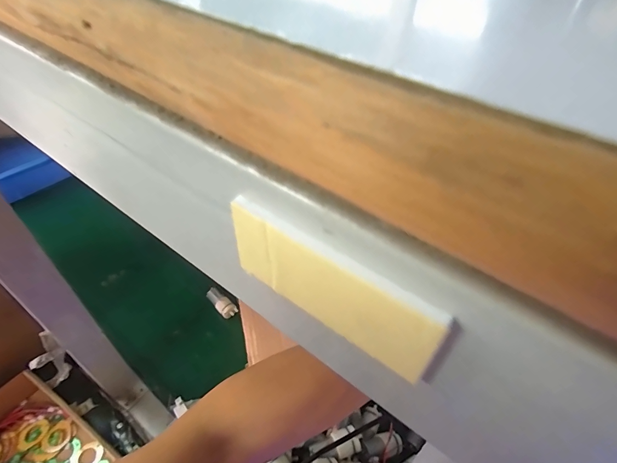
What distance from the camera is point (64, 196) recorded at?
31.48 inches

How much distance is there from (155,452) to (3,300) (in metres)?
0.38

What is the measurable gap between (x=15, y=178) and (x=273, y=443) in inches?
33.99

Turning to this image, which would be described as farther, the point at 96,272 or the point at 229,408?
the point at 96,272

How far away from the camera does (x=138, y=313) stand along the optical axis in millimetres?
652

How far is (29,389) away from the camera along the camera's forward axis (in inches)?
19.78

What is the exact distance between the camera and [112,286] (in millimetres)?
676

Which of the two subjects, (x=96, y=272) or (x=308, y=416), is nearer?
(x=308, y=416)

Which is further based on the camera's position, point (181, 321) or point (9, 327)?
point (181, 321)

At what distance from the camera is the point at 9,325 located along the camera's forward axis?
1.560 ft

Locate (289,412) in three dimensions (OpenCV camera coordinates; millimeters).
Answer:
(-14, 137, 266)

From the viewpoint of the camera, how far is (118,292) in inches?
26.59

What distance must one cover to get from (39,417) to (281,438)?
42.4 cm

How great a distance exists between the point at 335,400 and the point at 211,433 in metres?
0.10

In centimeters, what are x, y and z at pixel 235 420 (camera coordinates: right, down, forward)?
(-5.3, 13.8, 25.6)

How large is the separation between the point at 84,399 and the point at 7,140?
29.45 inches

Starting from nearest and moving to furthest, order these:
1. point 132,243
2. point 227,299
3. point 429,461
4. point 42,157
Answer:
1. point 429,461
2. point 227,299
3. point 132,243
4. point 42,157

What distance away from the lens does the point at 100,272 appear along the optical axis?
0.68 m

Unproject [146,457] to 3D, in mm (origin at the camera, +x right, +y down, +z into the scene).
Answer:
(-106, 148, 229)

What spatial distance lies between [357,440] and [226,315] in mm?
293

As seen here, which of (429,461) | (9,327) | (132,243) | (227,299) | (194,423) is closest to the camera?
(194,423)

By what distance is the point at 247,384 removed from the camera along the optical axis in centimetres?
27.2

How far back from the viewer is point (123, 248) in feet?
2.25
